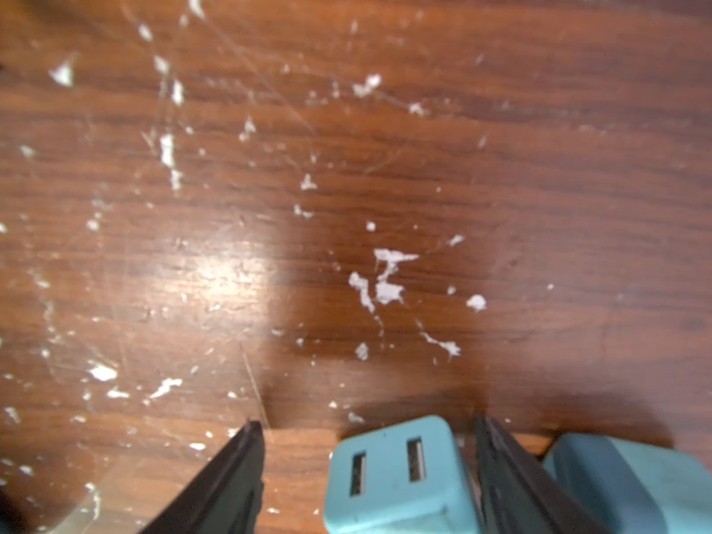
Report the depth value at the point at (659, 123). Reply in plain English. Looks like 6.3 cm.
What distance is the point at (82, 115) from the camera at? Reply in plain English. Its depth is about 6.6 cm.
So which is further, the point at (541, 307) or the point at (8, 472)? Reply in plain English. The point at (8, 472).
The point at (319, 396) is how far from the camera? Reply in plain English. Looks like 9.8 cm.
